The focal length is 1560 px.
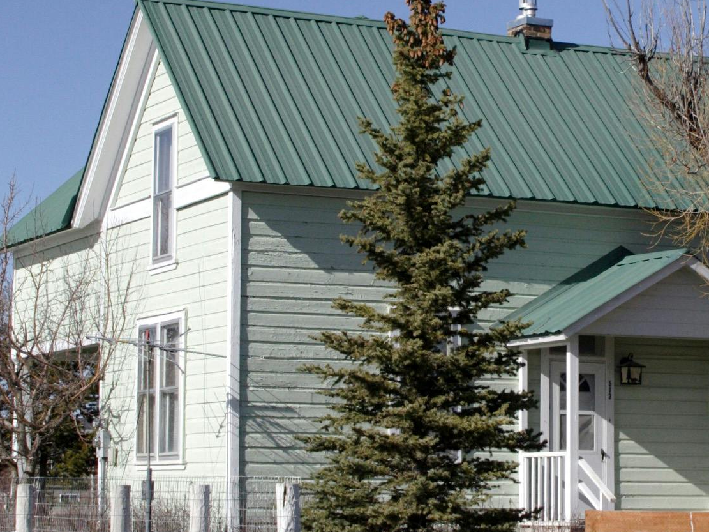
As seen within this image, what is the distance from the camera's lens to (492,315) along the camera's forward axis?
67.0 ft

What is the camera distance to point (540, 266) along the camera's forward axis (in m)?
20.7

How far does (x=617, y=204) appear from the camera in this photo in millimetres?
20745

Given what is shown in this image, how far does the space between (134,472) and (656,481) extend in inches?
281

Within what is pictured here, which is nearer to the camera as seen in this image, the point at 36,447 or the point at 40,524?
the point at 40,524

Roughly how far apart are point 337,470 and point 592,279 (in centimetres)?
629

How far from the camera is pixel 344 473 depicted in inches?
573

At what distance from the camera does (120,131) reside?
22.8 m

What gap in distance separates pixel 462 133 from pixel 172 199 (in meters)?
7.39

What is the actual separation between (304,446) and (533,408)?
285 centimetres

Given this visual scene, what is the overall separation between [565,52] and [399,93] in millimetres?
10024

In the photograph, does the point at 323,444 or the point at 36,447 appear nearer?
the point at 323,444

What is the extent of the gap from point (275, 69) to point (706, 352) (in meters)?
6.97

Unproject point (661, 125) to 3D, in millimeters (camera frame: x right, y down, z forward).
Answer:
(3279, -1507, 16453)

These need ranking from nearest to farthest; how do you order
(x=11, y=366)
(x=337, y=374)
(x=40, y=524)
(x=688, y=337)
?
(x=40, y=524), (x=337, y=374), (x=688, y=337), (x=11, y=366)

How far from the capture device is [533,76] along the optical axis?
2305 centimetres

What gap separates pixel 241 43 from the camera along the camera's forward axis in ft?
70.1

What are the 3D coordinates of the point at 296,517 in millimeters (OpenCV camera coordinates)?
(-354, 1551, 9689)

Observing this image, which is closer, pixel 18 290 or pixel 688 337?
pixel 688 337

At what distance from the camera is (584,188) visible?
20840mm

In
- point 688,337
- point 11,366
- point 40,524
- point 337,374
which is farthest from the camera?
point 11,366

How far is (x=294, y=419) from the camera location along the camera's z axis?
761 inches

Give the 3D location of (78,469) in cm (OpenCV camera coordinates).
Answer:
(-398, 296, 2320)
